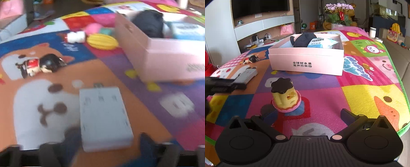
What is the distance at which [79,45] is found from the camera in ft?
1.173

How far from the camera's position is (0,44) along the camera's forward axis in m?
0.376

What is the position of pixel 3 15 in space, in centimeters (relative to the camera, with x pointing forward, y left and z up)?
(182.0, 129.4, 90.2)

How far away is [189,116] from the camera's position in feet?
0.631

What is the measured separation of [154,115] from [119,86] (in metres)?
0.070

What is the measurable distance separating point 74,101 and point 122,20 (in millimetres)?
193

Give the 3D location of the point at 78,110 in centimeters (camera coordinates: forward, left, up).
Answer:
(20.2, 3.0, -3.3)

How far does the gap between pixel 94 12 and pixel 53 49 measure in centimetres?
30.3

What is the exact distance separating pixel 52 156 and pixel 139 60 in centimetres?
19.7

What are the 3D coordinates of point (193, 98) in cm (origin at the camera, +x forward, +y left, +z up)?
(22.0, -13.1, -2.0)

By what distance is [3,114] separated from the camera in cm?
19.4

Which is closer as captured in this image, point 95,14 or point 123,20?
point 123,20

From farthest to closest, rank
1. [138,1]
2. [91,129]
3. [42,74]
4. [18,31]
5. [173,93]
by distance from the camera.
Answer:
[18,31]
[138,1]
[42,74]
[173,93]
[91,129]

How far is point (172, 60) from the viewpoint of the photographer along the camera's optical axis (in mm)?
227

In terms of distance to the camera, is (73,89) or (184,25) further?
(184,25)

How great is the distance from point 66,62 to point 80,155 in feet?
0.611

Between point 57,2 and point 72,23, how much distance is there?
153.87 inches

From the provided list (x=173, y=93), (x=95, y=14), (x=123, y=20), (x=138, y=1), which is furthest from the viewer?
(x=138, y=1)

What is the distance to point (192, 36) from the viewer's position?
27.9 centimetres

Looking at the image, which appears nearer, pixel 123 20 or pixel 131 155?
pixel 131 155

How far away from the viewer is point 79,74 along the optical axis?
0.267 m

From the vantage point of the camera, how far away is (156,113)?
19.8 centimetres

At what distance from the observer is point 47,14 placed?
269.5 centimetres
